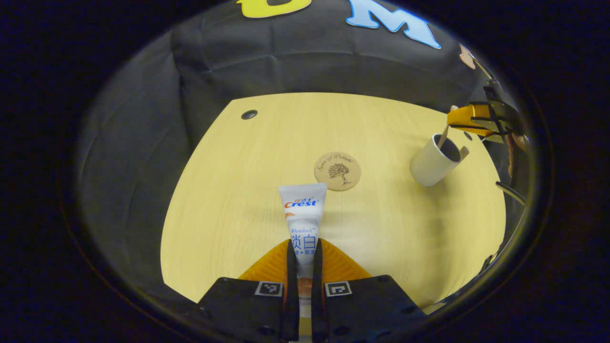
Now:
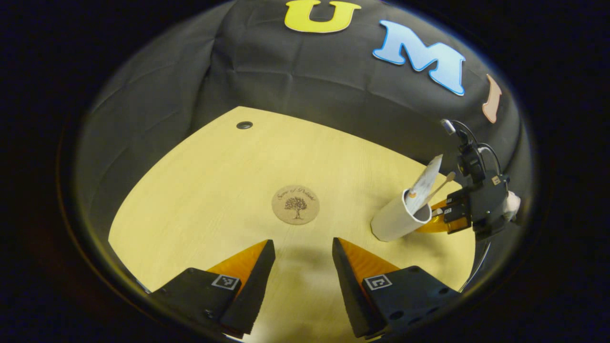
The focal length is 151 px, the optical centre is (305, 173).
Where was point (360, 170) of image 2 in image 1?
[379, 125]
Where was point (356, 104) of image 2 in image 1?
[349, 66]
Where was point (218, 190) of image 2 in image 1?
[256, 182]
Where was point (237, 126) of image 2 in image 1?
[242, 117]
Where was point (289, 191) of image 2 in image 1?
[327, 160]
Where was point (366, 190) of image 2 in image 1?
[392, 143]
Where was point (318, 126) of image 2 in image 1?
[321, 95]
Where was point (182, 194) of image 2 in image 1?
[220, 199]
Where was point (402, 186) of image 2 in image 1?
[420, 131]
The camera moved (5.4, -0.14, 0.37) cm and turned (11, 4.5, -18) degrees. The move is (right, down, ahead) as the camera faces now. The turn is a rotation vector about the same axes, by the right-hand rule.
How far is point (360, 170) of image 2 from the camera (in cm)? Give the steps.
Same point in image 1: (379, 125)
Lens distortion: too large to triangulate
Estimated depth: about 42.4 cm
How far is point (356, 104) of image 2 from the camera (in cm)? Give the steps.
Same point in image 1: (349, 66)
Lens distortion: too large to triangulate
Estimated depth: about 52.7 cm
